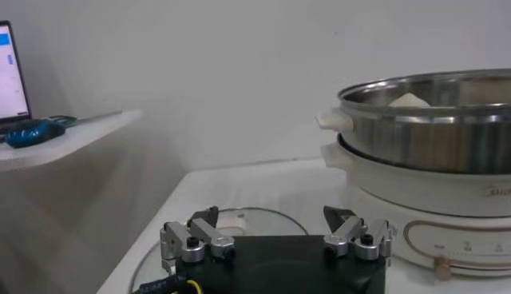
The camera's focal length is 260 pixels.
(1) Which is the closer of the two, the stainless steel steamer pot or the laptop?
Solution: the stainless steel steamer pot
